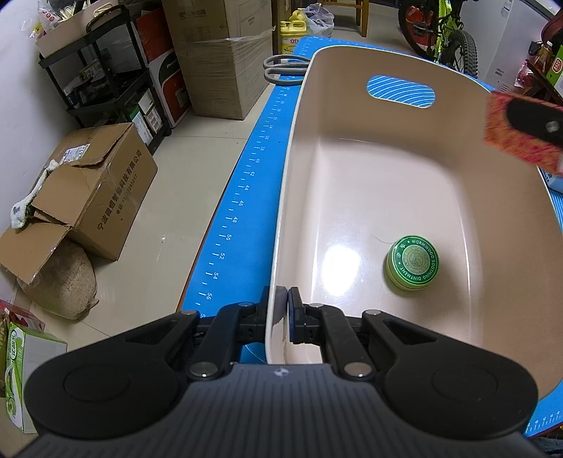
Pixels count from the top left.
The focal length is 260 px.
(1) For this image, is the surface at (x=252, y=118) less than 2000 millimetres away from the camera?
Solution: yes
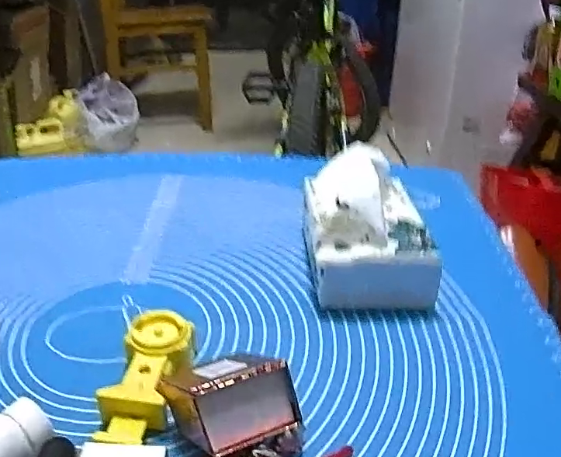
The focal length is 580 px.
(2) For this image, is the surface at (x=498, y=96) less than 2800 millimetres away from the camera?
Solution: yes
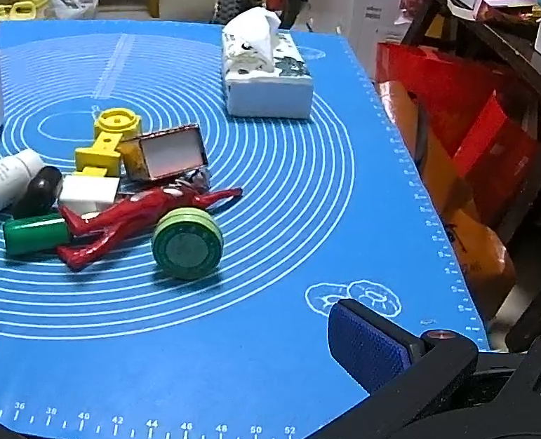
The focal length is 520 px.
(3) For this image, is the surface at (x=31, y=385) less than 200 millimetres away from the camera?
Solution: no
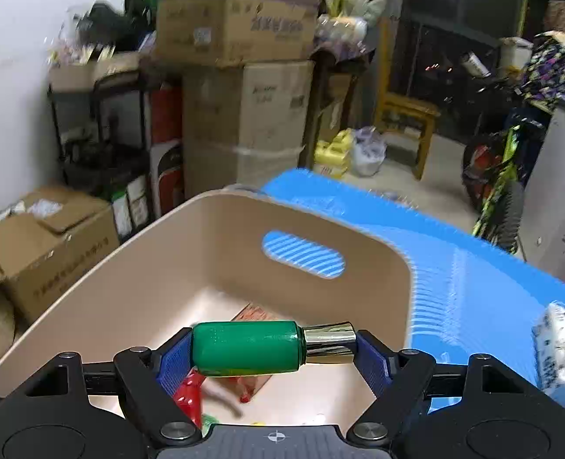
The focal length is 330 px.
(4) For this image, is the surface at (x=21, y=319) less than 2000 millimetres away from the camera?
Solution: yes
